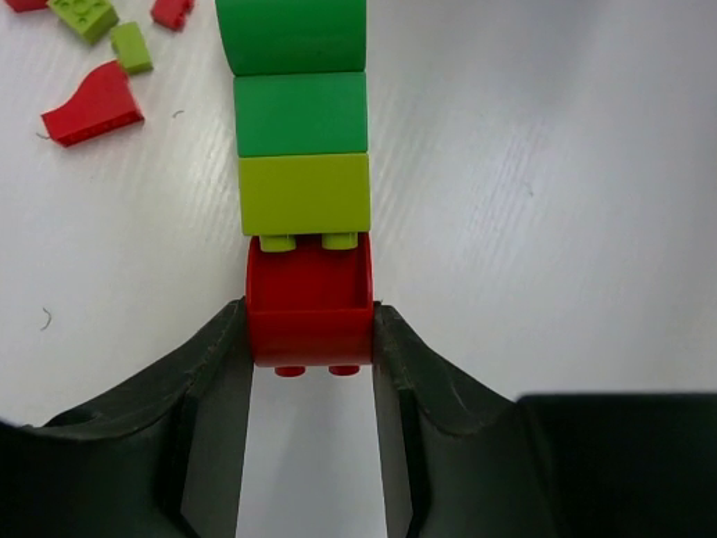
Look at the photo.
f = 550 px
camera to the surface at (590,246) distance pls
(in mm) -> 241 mm.
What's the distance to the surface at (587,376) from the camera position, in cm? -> 24.3 cm.
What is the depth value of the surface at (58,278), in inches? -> 7.8 in.
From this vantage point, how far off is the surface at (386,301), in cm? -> 22.4 cm.
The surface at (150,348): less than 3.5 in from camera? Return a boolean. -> False
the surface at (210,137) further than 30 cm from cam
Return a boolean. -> False
